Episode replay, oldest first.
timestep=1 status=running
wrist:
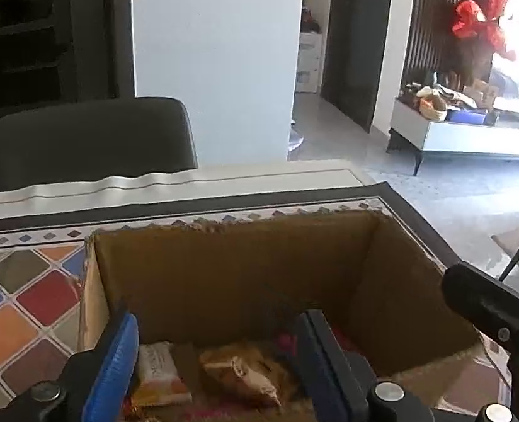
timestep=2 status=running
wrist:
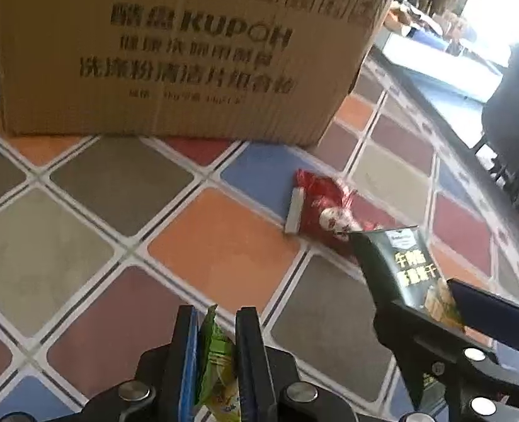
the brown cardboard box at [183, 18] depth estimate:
0.19 m.
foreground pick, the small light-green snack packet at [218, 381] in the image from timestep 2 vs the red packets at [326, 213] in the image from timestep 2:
The small light-green snack packet.
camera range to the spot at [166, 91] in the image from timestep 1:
1.29 m.
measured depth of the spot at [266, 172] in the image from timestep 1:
0.67 m.
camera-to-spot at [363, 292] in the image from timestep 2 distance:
0.22 m.
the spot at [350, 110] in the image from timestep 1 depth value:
3.25 m.
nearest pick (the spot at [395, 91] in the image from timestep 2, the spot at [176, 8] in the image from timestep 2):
The spot at [176, 8] in the image from timestep 2.
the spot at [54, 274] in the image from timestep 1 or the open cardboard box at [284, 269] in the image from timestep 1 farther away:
The spot at [54, 274] in the image from timestep 1.
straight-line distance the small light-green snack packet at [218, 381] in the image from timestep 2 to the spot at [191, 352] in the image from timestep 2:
0.02 m.
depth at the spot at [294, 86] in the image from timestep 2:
0.24 m.
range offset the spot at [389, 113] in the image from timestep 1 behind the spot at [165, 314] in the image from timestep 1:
2.29 m.
